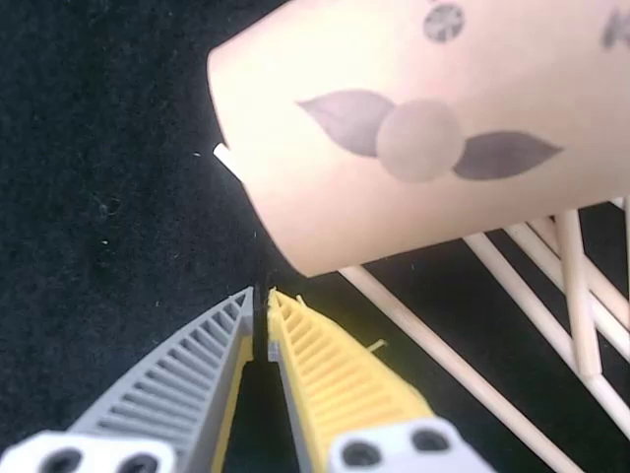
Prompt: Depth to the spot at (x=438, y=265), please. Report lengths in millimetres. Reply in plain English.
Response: Seen from the camera, the spot at (x=438, y=265) lies at a depth of 130 mm.

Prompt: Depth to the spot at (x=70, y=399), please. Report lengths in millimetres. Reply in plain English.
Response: Seen from the camera, the spot at (x=70, y=399) lies at a depth of 133 mm.

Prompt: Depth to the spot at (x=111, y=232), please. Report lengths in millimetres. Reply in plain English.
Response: Seen from the camera, the spot at (x=111, y=232) lies at a depth of 130 mm.

